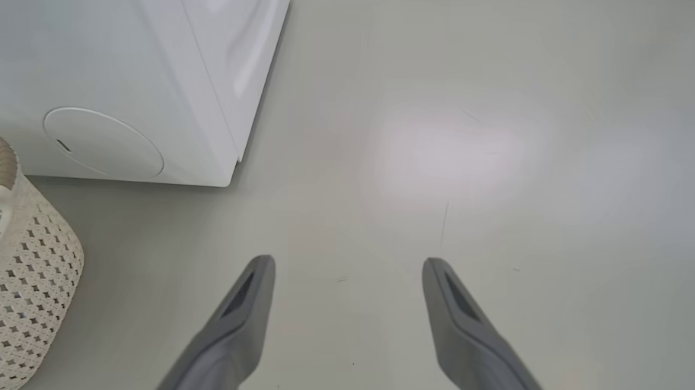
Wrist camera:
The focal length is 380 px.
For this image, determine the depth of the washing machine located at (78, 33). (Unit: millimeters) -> 239
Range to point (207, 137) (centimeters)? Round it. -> 33
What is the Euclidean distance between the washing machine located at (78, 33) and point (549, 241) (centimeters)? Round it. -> 43
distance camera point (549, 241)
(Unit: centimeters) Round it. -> 37
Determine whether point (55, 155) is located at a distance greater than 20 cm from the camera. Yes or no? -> Yes.
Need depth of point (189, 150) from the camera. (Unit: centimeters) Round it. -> 34
